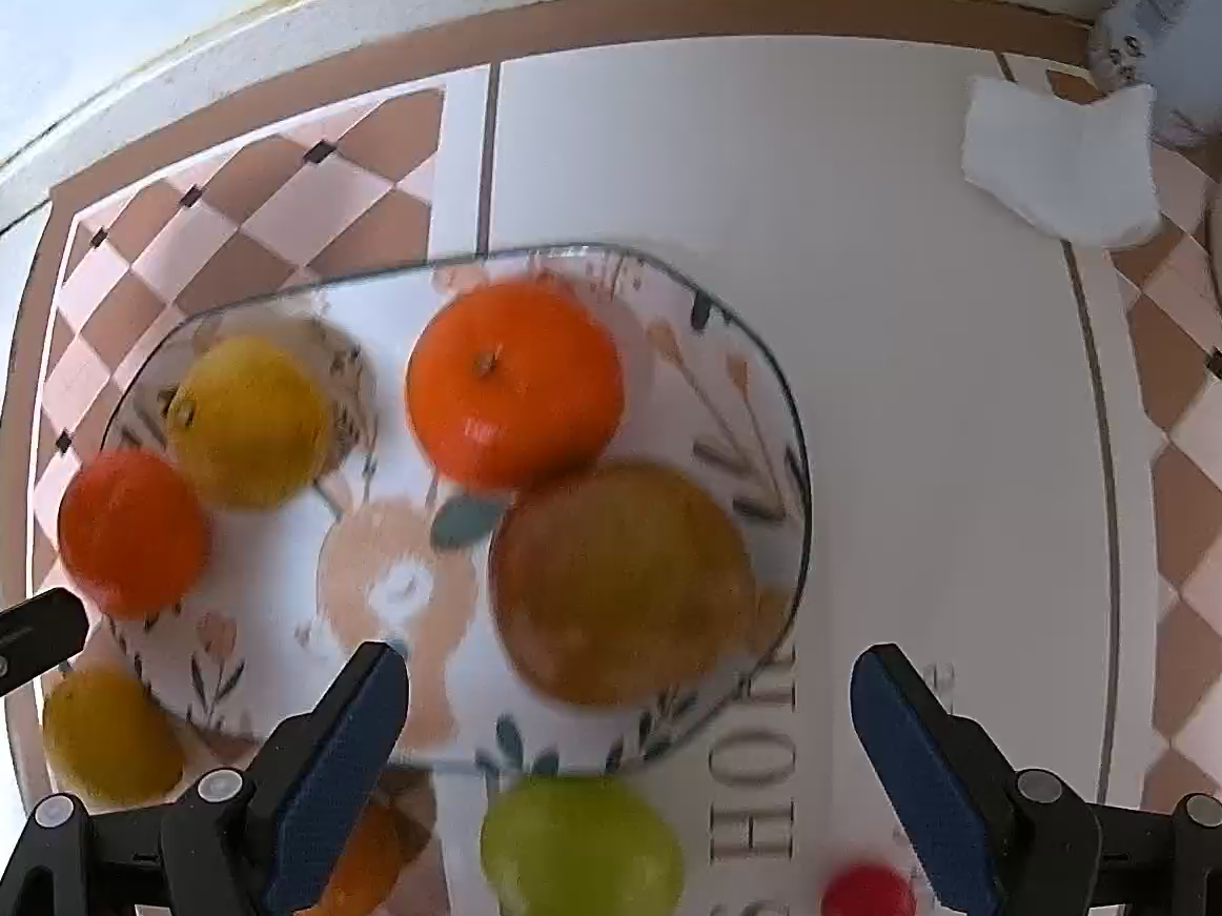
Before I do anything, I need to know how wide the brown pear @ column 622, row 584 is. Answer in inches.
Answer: 2.4
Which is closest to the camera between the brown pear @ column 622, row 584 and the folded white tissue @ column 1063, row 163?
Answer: brown pear
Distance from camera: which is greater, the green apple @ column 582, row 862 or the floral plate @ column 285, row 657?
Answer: floral plate
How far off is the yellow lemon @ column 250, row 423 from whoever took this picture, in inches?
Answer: 6.6
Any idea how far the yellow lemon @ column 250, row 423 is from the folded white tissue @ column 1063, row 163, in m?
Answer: 0.298
